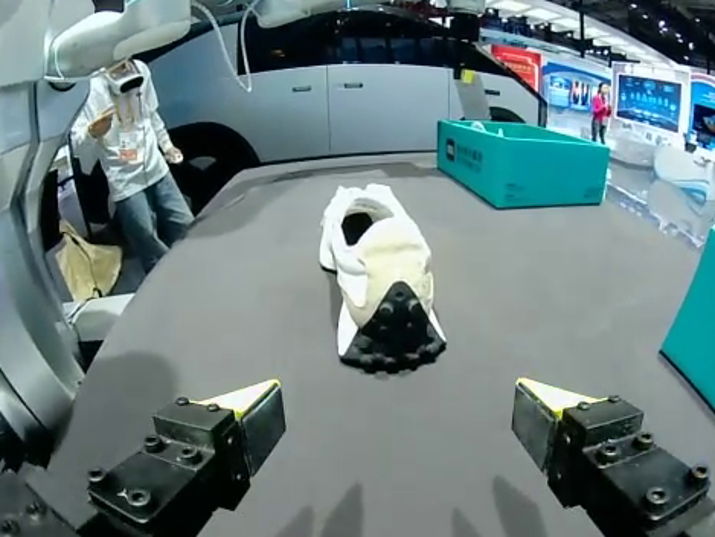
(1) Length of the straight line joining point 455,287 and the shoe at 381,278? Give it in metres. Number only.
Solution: 0.166
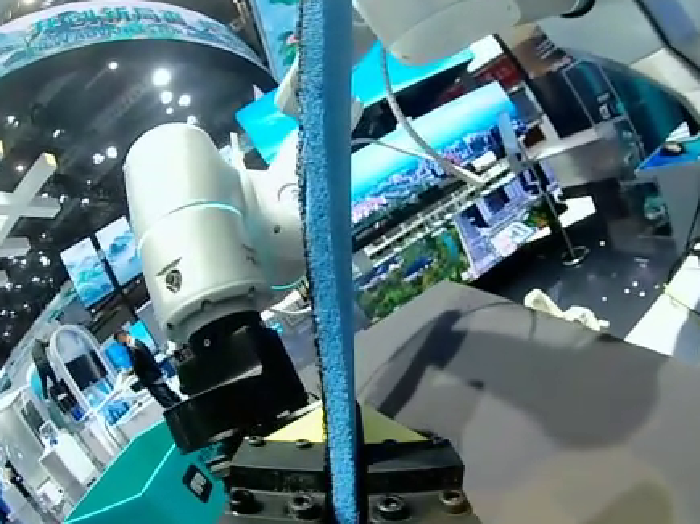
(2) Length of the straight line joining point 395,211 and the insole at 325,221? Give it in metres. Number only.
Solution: 2.378
